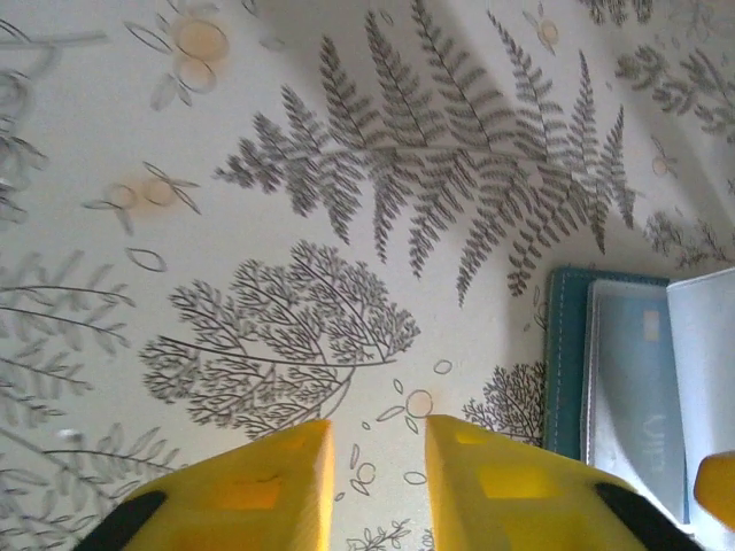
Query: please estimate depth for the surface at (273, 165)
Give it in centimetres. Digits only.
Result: 12.5
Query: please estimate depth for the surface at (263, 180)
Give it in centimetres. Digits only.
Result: 12.4
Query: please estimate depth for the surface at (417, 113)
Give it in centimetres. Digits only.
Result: 14.3
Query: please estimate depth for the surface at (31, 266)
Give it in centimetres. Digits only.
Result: 10.3
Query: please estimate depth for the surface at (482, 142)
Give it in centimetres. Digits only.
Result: 15.2
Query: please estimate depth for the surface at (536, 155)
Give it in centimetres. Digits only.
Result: 16.1
